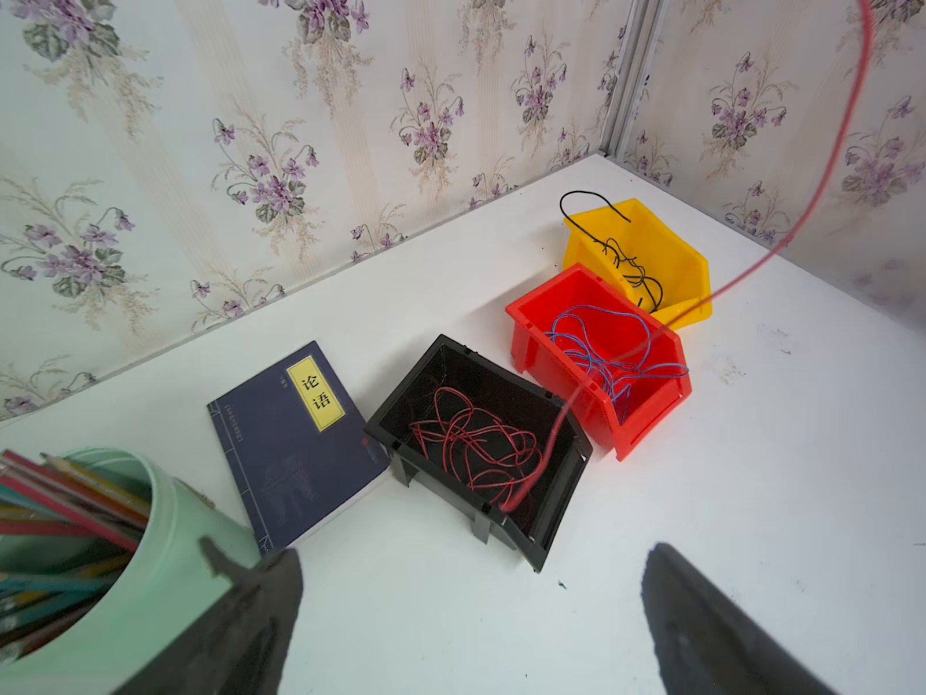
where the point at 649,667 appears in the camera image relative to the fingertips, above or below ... below
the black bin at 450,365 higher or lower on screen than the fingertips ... higher
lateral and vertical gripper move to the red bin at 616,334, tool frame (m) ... right: 0.169 and down: 0.110
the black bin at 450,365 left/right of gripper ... left
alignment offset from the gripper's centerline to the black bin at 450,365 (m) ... left: 0.023 and down: 0.119
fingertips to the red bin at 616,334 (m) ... 0.404
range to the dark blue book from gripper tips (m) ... 0.347
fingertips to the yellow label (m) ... 0.390
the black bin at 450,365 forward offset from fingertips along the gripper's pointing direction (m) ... 0.297
